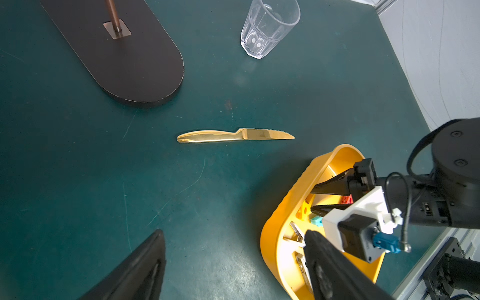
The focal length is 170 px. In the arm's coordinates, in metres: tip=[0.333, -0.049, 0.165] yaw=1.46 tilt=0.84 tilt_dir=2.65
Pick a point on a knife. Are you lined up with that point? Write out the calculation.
Knife: pixel (233, 135)
Spot straight below the gripper: (195, 217)
Error right in the picture ≈ 0.054 m
Error up in the picture ≈ 0.119 m
Picture right, in the arm's axes = (cos(yaw), sin(yaw)) = (cos(1.46), sin(1.46)) = (0.111, 0.994)
Picture up, in the arm's axes = (-sin(yaw), cos(yaw)) = (-0.994, 0.111)
Move = error right · picture right + error up · picture up = 0.054 · (0.111, 0.994) + 0.119 · (-0.994, 0.111) = (-0.112, 0.067) m
Goal = tip + move = (0.333, -0.049) + (-0.112, 0.067) = (0.221, 0.018) m
Length of the move = √((-0.112)² + 0.067²) = 0.131 m
Lined up (within 0.02 m)? 0.131 ≥ 0.02, so no
